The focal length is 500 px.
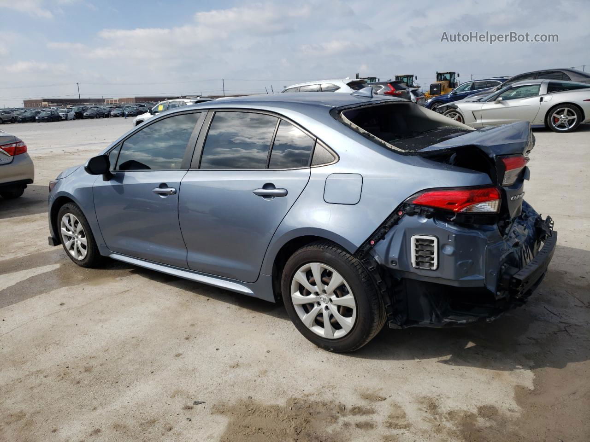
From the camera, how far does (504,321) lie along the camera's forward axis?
3.58 metres

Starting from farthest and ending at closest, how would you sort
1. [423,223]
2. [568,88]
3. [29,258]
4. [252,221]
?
[568,88] → [29,258] → [252,221] → [423,223]

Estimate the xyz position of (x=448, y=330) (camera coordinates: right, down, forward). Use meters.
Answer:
(1.09, 0.78, 3.53)

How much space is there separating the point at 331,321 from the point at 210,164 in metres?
1.49

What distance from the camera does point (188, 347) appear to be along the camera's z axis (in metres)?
3.45

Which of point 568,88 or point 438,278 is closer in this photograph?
point 438,278

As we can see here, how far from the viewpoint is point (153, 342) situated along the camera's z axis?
355 centimetres

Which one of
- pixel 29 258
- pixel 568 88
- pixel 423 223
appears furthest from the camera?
pixel 568 88

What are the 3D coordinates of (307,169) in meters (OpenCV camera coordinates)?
(0.08, -0.33, 3.21)

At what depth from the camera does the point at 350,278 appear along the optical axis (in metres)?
2.97

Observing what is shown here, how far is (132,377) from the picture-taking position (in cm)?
312

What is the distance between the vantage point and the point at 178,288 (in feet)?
14.7

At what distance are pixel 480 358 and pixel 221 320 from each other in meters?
1.87

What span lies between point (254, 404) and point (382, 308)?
0.92 metres

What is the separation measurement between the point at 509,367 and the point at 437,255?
35.9 inches

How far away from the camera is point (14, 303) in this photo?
4.36 m

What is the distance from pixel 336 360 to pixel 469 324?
871 mm

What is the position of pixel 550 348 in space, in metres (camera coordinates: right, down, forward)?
(1.64, 0.82, 3.19)

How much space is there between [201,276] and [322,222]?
4.47 ft

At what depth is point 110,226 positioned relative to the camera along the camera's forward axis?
14.9ft

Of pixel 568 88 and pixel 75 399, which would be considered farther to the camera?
pixel 568 88

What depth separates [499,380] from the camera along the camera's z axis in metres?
2.91
